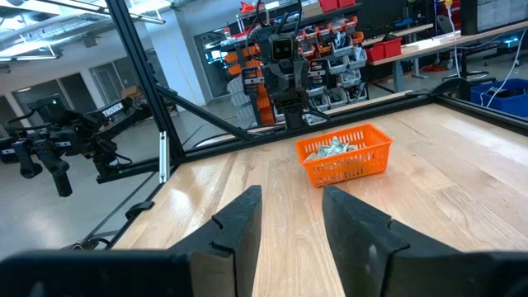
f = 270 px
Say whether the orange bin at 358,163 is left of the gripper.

no

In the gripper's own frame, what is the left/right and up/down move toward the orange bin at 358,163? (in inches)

right: 5 inches / down: 5 inches

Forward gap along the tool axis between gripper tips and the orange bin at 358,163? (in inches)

about 12 inches

